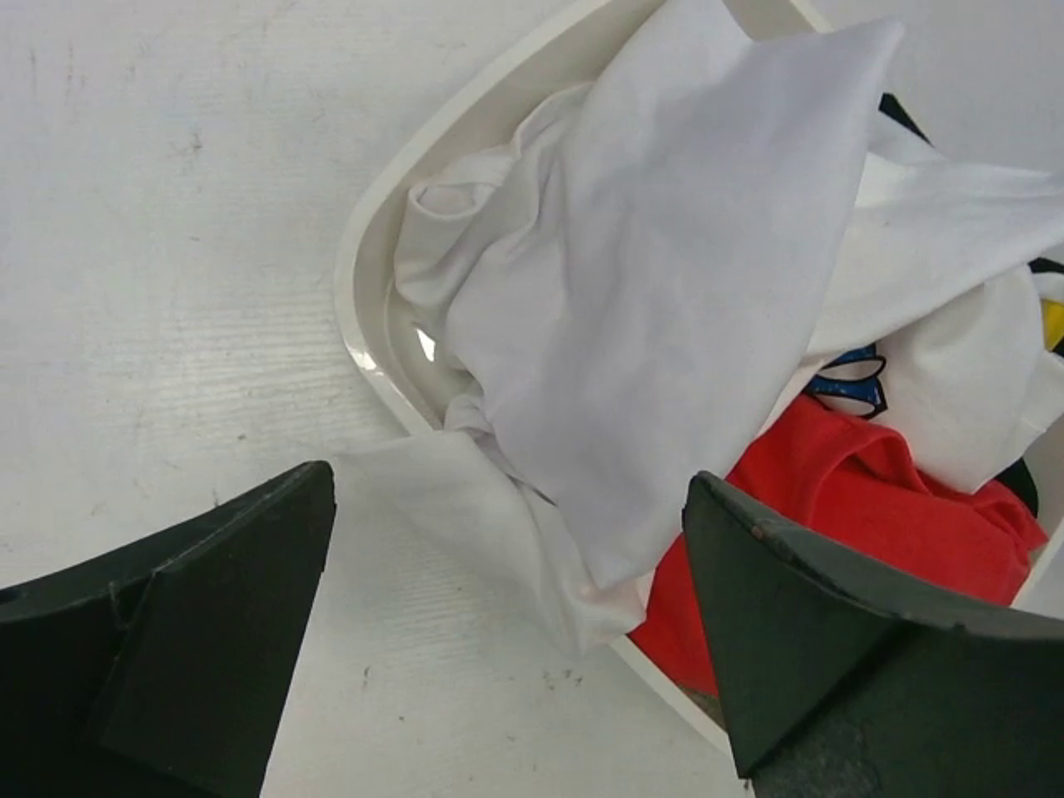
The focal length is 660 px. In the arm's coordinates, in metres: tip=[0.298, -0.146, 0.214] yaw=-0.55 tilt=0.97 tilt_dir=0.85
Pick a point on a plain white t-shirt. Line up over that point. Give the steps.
Plain white t-shirt: at (665, 250)
Going straight down, the gripper lands at: (429, 462)
Error right in the picture: about 0.076 m
Error up in the picture: about 0.084 m
Picture right, in the arm's axes = (cos(yaw), sin(yaw)) = (cos(-0.55), sin(-0.55)) = (0.853, -0.523)
Picture up, in the arm's axes = (-sin(yaw), cos(yaw)) = (0.523, 0.853)
Move = error right * picture right + error up * picture up = 0.076 * (0.853, -0.523) + 0.084 * (0.523, 0.853) = (0.109, 0.032) m
Target = tip + move = (0.298, -0.146) + (0.109, 0.032) = (0.407, -0.114) m
Length of the move = sqrt(0.109^2 + 0.032^2) = 0.114 m
Lined up before moving (within 0.02 m)? 0.114 >= 0.02, so no
